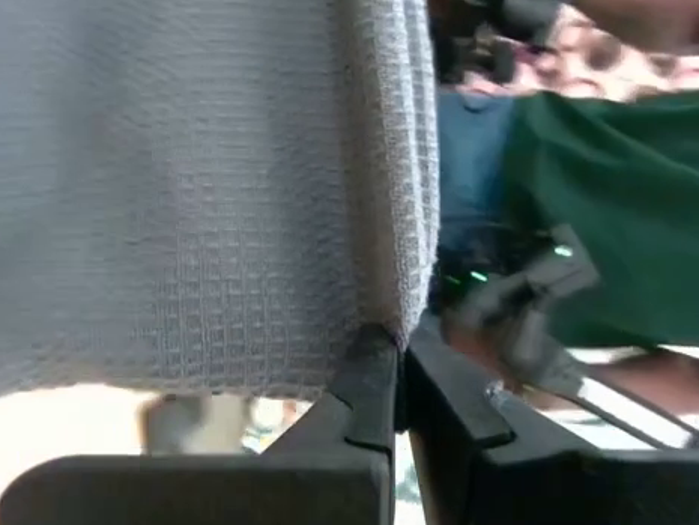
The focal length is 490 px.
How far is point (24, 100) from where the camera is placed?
136mm

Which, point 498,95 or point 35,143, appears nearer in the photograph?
point 35,143

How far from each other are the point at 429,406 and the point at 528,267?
0.529 meters

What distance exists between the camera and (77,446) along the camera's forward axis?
0.203m

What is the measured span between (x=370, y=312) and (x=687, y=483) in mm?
91

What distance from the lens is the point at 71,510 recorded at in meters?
0.036

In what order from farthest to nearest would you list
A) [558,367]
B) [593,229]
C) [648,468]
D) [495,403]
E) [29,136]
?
[593,229] > [558,367] > [29,136] > [495,403] > [648,468]

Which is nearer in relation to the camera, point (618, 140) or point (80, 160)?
point (80, 160)

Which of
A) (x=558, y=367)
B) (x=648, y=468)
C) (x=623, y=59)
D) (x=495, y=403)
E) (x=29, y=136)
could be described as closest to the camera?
(x=648, y=468)

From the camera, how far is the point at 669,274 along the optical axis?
0.616m

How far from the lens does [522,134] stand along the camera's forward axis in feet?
2.470

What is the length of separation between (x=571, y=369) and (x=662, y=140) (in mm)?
359

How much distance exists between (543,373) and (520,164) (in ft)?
1.110

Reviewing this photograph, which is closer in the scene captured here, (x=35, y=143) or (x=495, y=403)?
(x=495, y=403)

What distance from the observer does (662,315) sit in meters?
0.625

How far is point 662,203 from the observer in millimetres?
630

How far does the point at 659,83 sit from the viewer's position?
3.466ft

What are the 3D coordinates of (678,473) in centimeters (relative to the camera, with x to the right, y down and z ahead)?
(2.4, 1.5, 3.4)

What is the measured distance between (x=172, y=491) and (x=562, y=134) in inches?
31.37

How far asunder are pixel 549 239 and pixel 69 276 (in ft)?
1.796

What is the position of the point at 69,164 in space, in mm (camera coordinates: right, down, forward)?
(-78, -27, 135)

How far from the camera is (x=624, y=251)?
0.641m

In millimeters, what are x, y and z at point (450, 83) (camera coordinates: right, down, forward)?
(160, -285, 777)
